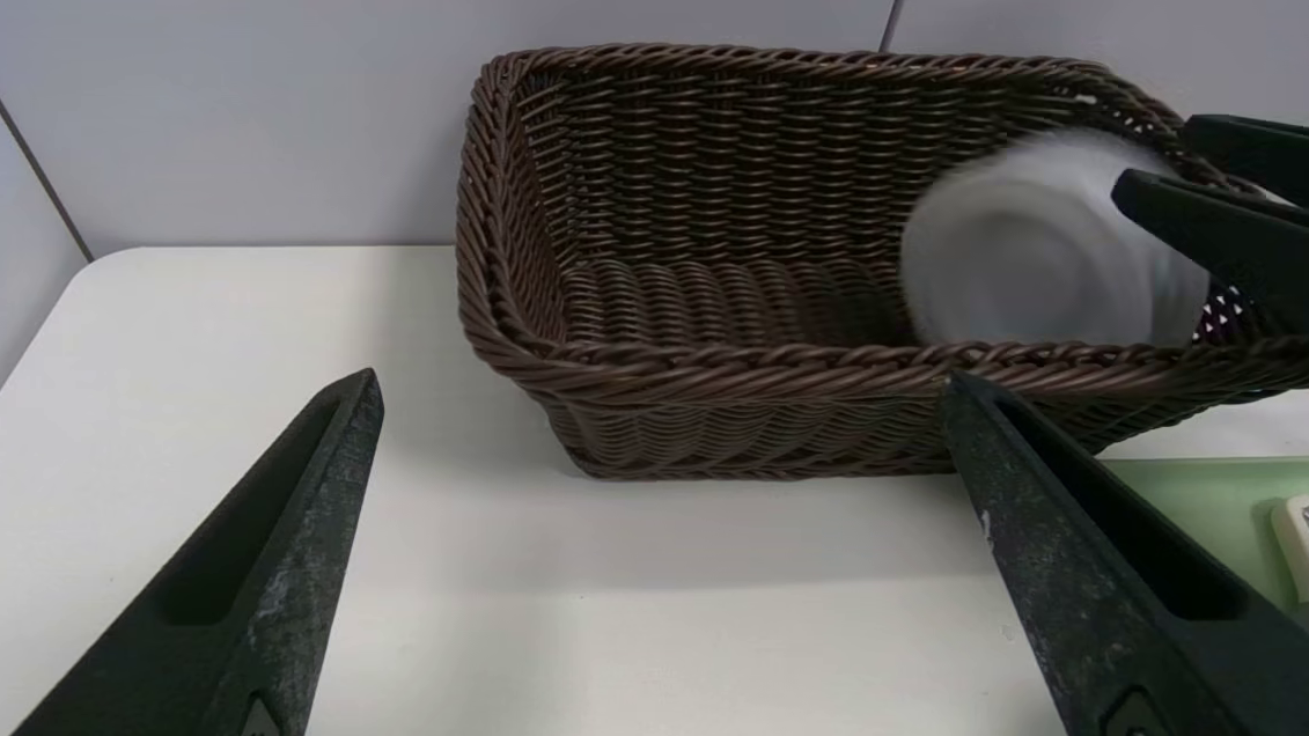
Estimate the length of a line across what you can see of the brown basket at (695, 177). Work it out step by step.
Physical span ≈ 18.7 cm
Edge pixels: (898, 56), (898, 473)
Apparent span = 473 - 56 = 417 px
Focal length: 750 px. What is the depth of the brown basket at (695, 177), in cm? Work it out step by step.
Depth = focal length · physical span / apparent span = 750 · 18.7 / 417 = 33.6 cm
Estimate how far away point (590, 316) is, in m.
0.350
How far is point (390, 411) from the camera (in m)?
0.330
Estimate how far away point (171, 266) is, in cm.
39.0
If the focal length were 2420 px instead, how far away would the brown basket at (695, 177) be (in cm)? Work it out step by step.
Depth = focal length · physical span / apparent span = 2420 · 18.7 / 417 = 108.5 cm
